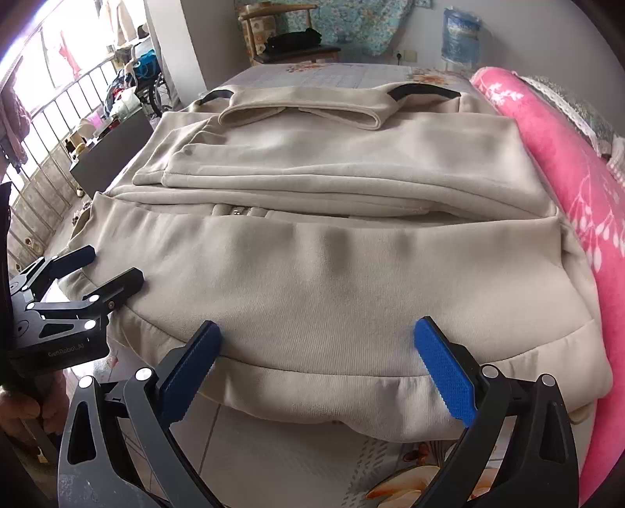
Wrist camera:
How far from the camera would you say point 466,209 is? A rough figure will do. Say it as you would aloud.
Five inches
Of point 190,97 and point 320,371, which sits deeper in the scene?
Point 190,97
Depth of point 357,368 from the viewer? A rough figure will do. Say it as you would aloud.
Four inches
Is point 296,72 more than 7 inches from where the picture was taken?
Yes
Do you think point 274,155 or point 429,180 is closer to the camera?
Point 429,180
Taking depth into account, what's the distance between point 274,155 and point 357,368? A rough figure will do. Say it as you would aloud.
Seven inches
